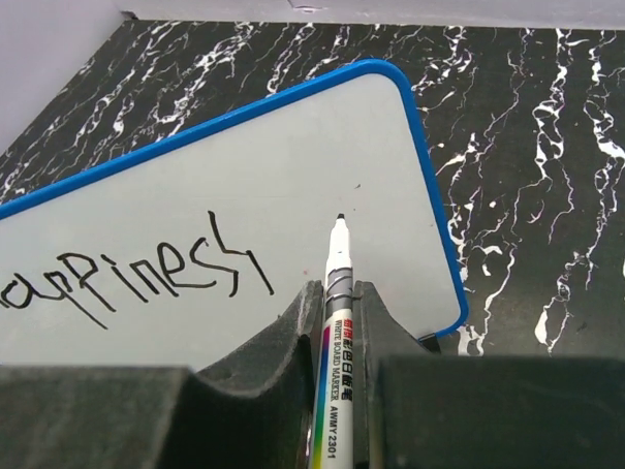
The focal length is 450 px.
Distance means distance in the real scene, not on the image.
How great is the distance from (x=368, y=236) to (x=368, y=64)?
0.103 metres

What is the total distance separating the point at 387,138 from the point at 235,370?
18.2cm

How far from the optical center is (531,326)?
1.069 feet

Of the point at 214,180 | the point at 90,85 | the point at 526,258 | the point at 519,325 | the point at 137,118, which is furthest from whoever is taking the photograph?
the point at 90,85

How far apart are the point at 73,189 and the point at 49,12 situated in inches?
26.76

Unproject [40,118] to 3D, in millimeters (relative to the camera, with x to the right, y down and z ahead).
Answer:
(-407, -176, 723)

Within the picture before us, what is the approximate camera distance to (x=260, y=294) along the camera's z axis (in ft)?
0.955

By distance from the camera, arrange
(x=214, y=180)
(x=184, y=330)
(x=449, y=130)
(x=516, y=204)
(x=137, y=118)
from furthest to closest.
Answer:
(x=137, y=118) > (x=449, y=130) > (x=516, y=204) > (x=184, y=330) > (x=214, y=180)

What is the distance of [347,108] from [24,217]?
0.573ft

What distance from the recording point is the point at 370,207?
0.259m

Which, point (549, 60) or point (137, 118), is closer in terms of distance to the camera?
point (549, 60)

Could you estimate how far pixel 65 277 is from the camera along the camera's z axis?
0.270 metres

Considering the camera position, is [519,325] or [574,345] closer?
[574,345]

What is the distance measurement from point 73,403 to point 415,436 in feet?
0.081

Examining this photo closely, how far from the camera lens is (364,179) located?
0.810 feet

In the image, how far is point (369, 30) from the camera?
59.1cm

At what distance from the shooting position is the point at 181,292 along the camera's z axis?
0.935 ft

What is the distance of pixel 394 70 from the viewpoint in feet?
0.688

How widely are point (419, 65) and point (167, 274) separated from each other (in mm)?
397

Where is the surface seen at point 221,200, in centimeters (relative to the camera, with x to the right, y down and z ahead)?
(-4.8, -1.8, 24.9)

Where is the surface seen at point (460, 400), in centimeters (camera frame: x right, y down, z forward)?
(1.1, 1.2, 3.1)

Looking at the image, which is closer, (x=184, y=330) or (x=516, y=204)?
(x=184, y=330)

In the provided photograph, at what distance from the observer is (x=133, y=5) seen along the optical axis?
80.8cm
